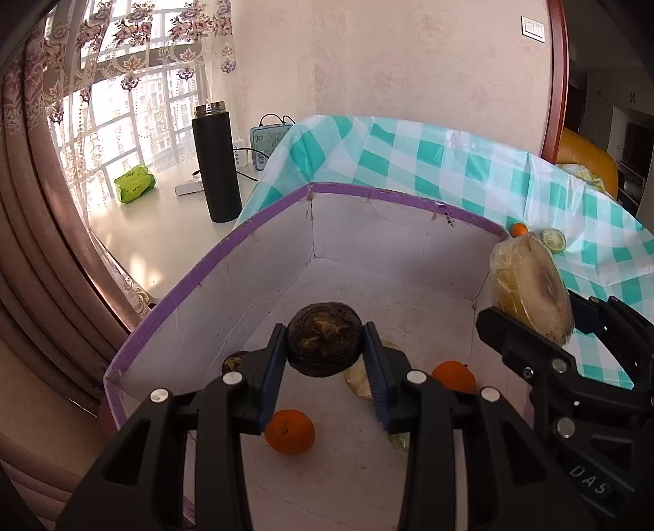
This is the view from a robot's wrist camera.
Do you know how wide the dark brown round fruit is? [mm] A rough figure will do. Format: JSON
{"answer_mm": 33}
Estimate the true distance between the black flask at (217, 163) and the green packet at (135, 184). [mm] A rough figure will do. Format: JSON
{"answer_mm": 446}
